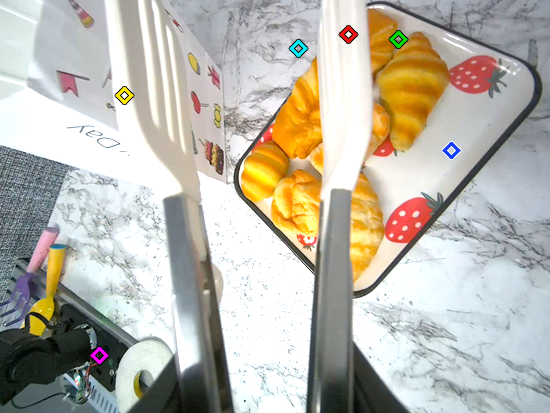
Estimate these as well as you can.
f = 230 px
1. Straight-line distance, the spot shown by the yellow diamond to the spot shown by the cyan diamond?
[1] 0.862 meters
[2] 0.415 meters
2
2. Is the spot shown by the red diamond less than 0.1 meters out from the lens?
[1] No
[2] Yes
2
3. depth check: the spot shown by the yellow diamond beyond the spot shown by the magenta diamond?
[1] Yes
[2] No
2
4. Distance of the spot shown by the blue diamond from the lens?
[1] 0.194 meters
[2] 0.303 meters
2
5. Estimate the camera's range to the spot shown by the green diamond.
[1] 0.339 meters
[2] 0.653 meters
1
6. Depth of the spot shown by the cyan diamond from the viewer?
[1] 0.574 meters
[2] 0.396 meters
2
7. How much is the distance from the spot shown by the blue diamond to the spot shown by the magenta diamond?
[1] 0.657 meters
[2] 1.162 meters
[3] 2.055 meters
1
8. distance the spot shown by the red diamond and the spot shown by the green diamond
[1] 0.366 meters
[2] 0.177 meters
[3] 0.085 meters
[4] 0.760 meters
1
